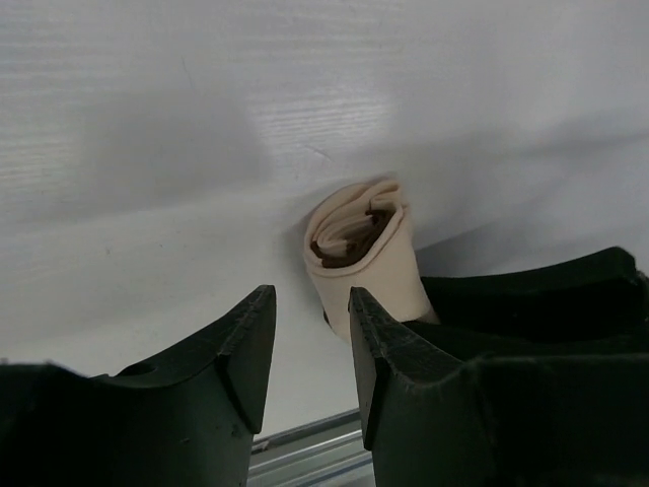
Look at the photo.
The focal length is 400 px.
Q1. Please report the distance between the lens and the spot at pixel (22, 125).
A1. 13.9 centimetres.

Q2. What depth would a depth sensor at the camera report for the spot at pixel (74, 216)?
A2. 16.3 centimetres.

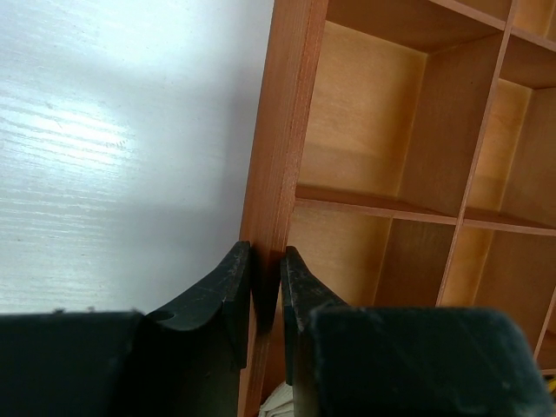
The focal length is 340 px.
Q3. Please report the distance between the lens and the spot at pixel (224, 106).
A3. 15.5 centimetres.

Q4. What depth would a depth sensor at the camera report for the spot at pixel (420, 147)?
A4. 16.9 centimetres.

